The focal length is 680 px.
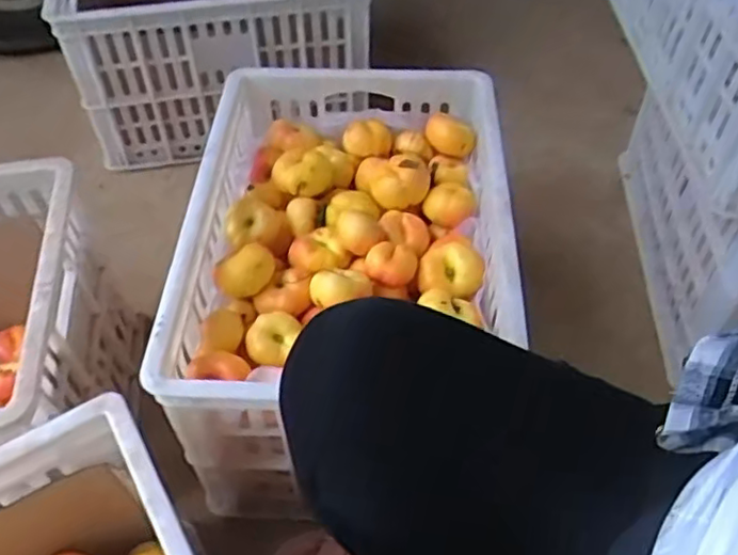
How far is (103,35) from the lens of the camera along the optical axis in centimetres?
101.3

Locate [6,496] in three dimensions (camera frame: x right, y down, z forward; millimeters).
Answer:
(-312, 189, 587)

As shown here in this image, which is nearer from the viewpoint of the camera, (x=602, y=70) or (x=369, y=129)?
(x=369, y=129)

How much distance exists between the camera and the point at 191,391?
0.599 m

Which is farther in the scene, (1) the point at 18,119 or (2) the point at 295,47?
(1) the point at 18,119

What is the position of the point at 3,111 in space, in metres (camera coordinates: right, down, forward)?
(-0.704, -0.319, 1.311)

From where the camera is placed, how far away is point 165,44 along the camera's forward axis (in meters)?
1.047

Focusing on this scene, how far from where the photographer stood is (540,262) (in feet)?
3.393

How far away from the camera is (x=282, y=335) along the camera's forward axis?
71.2 centimetres

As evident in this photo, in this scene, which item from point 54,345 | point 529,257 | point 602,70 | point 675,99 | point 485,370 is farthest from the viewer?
point 602,70

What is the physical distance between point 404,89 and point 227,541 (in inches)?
23.62

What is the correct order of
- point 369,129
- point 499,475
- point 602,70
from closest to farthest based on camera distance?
point 499,475 → point 369,129 → point 602,70

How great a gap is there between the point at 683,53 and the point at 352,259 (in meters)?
0.458

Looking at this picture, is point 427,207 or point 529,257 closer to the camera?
point 427,207

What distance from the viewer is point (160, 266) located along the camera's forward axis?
1.115 metres

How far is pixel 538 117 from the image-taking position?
1.173 m

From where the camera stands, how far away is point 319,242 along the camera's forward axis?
80.4 centimetres

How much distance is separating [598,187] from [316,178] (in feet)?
1.811

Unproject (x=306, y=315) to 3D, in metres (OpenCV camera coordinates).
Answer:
(-0.068, 0.041, 0.742)

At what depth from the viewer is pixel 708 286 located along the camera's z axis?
0.830 m

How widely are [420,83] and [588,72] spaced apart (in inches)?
22.45

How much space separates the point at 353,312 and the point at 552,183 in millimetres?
749

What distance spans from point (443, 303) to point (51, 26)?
0.724 metres
